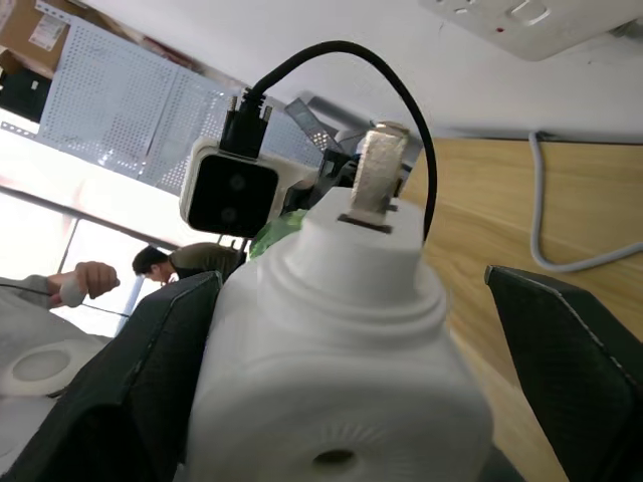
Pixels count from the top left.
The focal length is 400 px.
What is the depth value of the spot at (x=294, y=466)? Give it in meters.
0.071 m
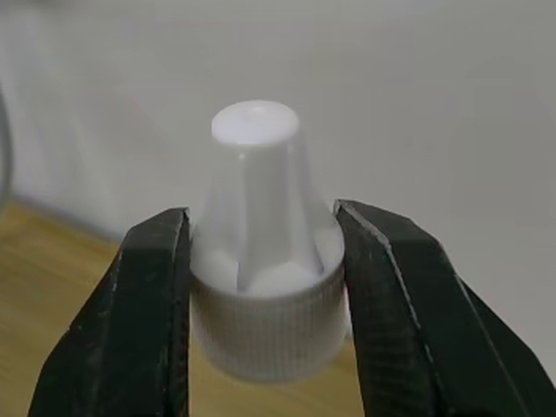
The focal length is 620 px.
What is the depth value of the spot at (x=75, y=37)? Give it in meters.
0.242 m
